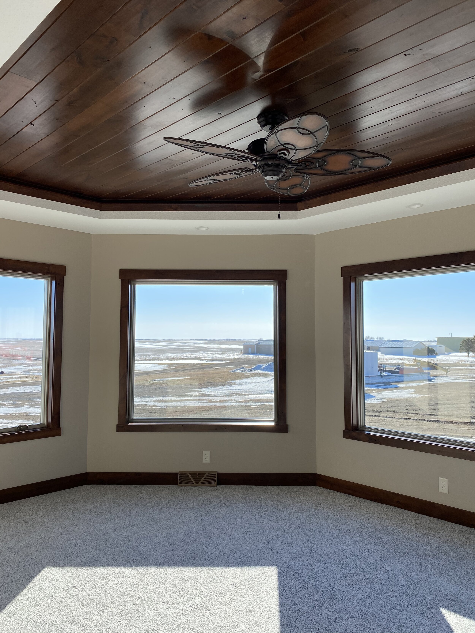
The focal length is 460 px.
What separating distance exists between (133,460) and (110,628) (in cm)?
227

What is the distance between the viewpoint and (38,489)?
162 inches

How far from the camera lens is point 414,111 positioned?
2473 millimetres

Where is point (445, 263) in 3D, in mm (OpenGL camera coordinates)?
(1665, 422, -3674)

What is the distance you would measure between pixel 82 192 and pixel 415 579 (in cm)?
365

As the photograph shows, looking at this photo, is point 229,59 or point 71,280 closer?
point 229,59

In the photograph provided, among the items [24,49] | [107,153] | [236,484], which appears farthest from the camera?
[236,484]

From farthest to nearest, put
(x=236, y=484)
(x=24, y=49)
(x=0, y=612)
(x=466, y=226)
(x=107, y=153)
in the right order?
(x=236, y=484), (x=466, y=226), (x=107, y=153), (x=0, y=612), (x=24, y=49)

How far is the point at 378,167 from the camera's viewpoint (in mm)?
2289

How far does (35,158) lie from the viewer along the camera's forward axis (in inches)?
122

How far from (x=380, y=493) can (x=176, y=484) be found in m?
1.89

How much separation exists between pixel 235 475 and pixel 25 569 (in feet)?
6.80

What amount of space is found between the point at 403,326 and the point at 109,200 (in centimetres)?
279

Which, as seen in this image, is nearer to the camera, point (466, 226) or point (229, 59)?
point (229, 59)

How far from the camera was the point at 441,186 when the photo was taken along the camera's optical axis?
10.3 feet

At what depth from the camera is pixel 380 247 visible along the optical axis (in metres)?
4.09

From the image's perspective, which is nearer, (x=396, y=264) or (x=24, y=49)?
(x=24, y=49)

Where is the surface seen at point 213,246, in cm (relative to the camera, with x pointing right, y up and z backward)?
(-24, 69, -457)

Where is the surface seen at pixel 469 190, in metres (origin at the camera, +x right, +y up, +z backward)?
(1.63, 0.88, -3.22)

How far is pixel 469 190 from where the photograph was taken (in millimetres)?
3219

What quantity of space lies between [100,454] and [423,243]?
3557 mm

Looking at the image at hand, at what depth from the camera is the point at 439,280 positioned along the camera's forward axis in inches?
149

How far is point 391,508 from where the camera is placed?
3.83 meters
